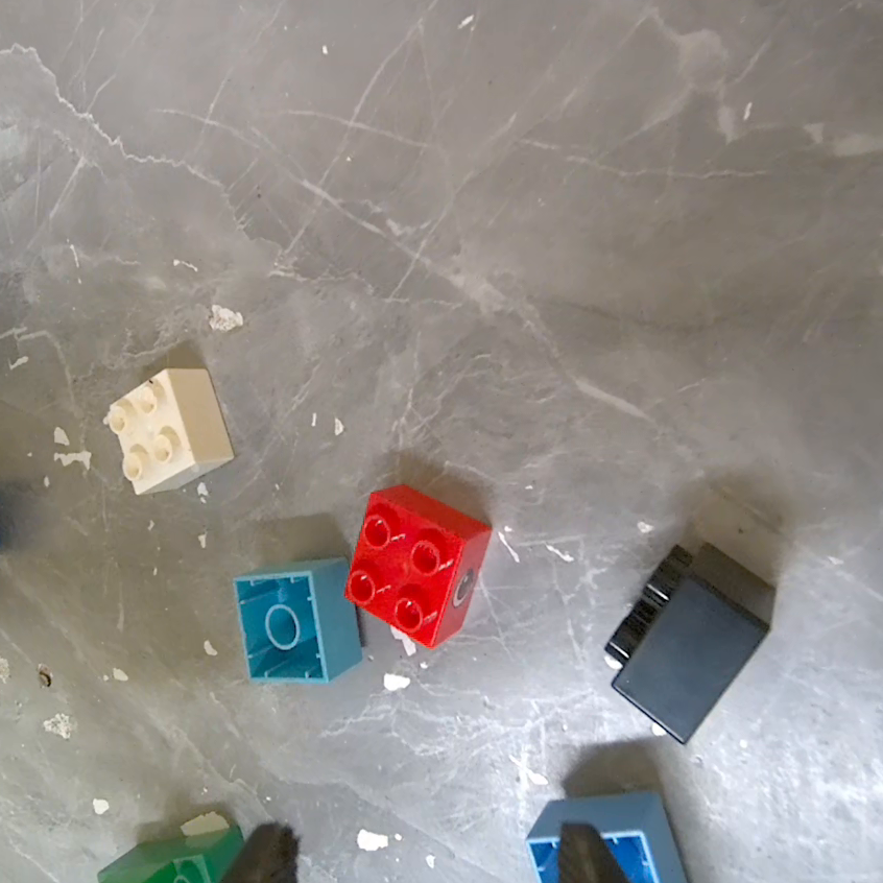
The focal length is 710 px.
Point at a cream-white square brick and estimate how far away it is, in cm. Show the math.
Location: (168, 425)
Edges: (121, 446), (220, 411)
Apparent size = √((220 - 121)² + (446 - 411)²) = 105 px
Actual size ≈ 3.6 cm
Depth = focal length × actual size / apparent size = 710 × 3.6 / 105 = 24.3 cm
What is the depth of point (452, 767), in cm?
21.9
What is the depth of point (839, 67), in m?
0.159
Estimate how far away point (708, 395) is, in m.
0.177
